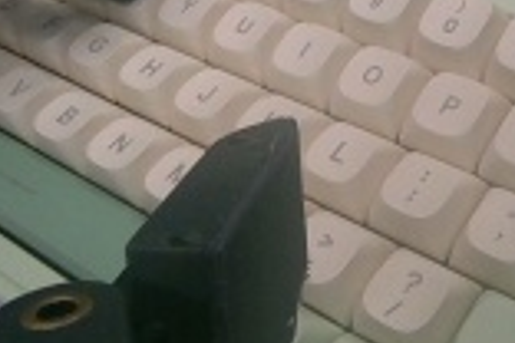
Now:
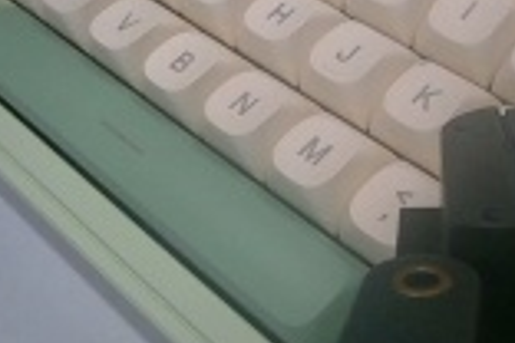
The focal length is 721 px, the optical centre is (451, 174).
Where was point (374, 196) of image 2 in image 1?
hidden
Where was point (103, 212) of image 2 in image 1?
[2, 249]
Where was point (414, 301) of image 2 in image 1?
on the gripper
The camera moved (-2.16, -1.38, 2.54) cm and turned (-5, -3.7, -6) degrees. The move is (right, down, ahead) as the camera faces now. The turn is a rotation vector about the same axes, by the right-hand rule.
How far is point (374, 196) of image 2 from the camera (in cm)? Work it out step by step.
Same point in image 1: hidden, so can't triangulate
Depth by eye ≈ 11.7 cm
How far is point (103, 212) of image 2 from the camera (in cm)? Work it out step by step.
Same point in image 1: (2, 249)
Lens distortion: small
Without the rotation = (2, 249) rotated by (5, 3.7, 6) degrees = (63, 141)
Disparity in y = 141 - 212 = -71 px
Pixels from centre = 141 - 174 = -33 px
Depth = (focal length * move down - pixels from centre * move ahead) / disparity = (721 * (-1.38) - (-33) * 2.54) / (-71) = (-994.98 - (-83.82)) / (-71) = -911.16 / (-71) = 12.8 cm
